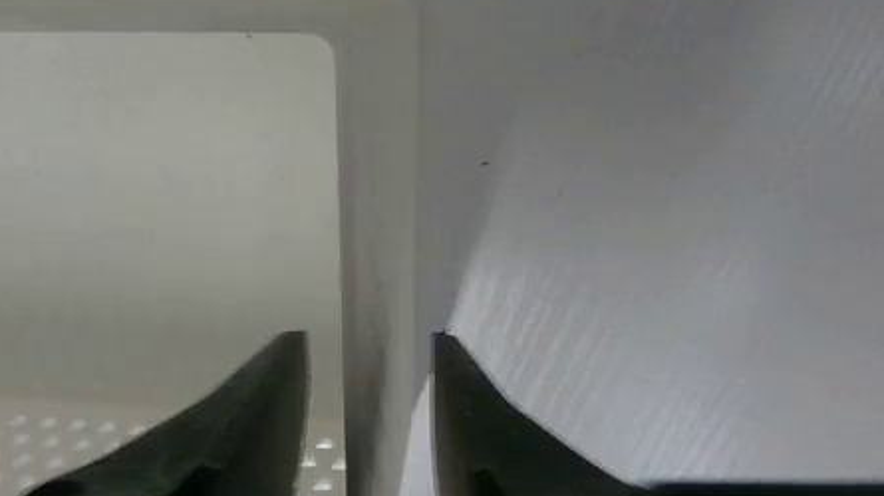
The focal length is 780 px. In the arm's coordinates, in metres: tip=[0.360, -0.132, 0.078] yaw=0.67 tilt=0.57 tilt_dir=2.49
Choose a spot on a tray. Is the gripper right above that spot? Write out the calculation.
Tray: at (380, 181)
Where the gripper would land: (414, 252)
Error right in the picture ≈ -0.009 m
Error up in the picture ≈ 0.020 m
Picture right, in the arm's axes = (cos(yaw), sin(yaw)) = (cos(0.67), sin(0.67)) = (0.784, 0.621)
Picture up, in the arm's axes = (-sin(yaw), cos(yaw)) = (-0.621, 0.784)
Move = error right · picture right + error up · picture up = -0.009 · (0.784, 0.621) + 0.020 · (-0.621, 0.784) = (-0.019, 0.010) m
Goal = tip + move = (0.360, -0.132) + (-0.019, 0.010) = (0.341, -0.122) m
Distance to move = √((-0.019)² + 0.010²) = 0.021 m
Lined up (within 0.02 m)? 0.021 ≥ 0.02, so no
